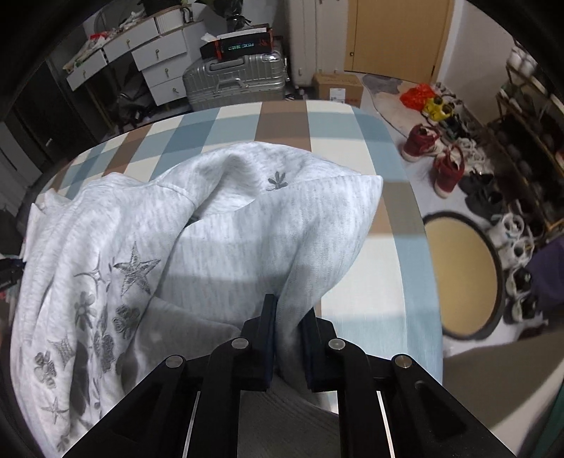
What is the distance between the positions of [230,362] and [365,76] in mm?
1691

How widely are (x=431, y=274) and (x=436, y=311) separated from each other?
0.098 ft

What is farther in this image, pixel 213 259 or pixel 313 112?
pixel 313 112

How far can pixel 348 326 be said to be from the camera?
13.1 centimetres

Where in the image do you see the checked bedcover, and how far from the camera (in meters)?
[282,123], 0.226 meters

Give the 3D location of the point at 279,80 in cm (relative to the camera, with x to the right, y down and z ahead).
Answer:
(-3.6, -67.3, 71.5)

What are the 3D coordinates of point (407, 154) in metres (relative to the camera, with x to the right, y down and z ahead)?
(0.466, -0.351, 0.713)

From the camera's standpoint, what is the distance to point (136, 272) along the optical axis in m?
0.113

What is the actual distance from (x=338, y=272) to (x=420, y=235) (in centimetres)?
9.8

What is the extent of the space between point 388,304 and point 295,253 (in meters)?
0.079

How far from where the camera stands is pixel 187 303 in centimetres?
11.7

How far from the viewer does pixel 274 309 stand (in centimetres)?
10.0

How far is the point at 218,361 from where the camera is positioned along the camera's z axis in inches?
2.43

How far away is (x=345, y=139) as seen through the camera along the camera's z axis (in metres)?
0.209

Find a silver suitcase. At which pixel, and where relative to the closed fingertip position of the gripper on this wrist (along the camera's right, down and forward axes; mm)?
[234, 82], offset (-222, -696, 565)

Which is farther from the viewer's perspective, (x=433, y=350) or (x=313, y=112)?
(x=313, y=112)

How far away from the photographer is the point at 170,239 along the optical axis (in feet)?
0.411

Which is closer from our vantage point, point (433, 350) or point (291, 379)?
point (291, 379)

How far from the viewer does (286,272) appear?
11.2 centimetres
